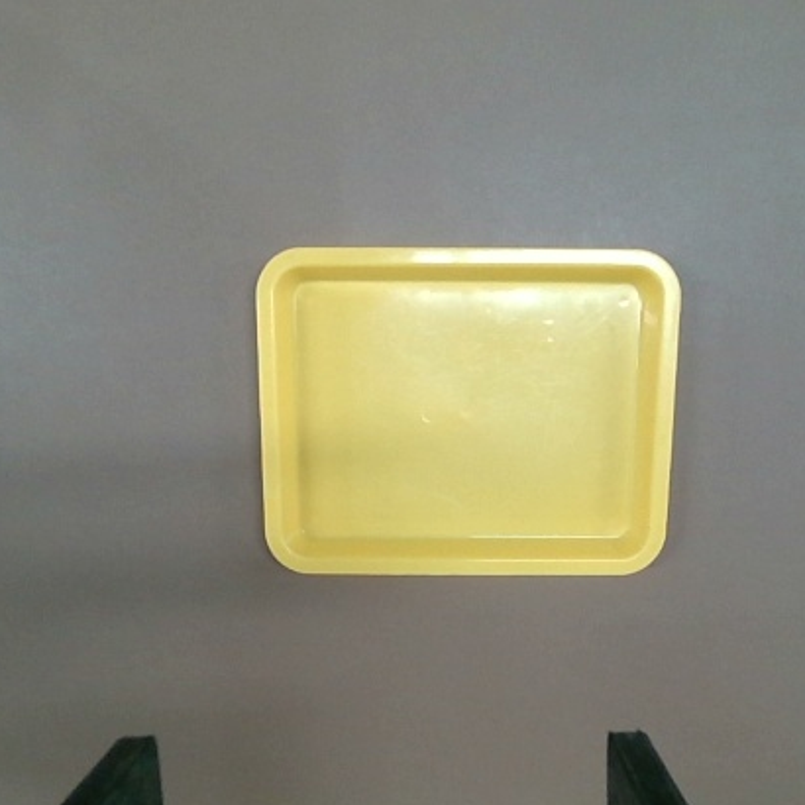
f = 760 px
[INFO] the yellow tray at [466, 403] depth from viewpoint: 0.64 metres.
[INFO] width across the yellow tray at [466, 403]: 0.33 metres.
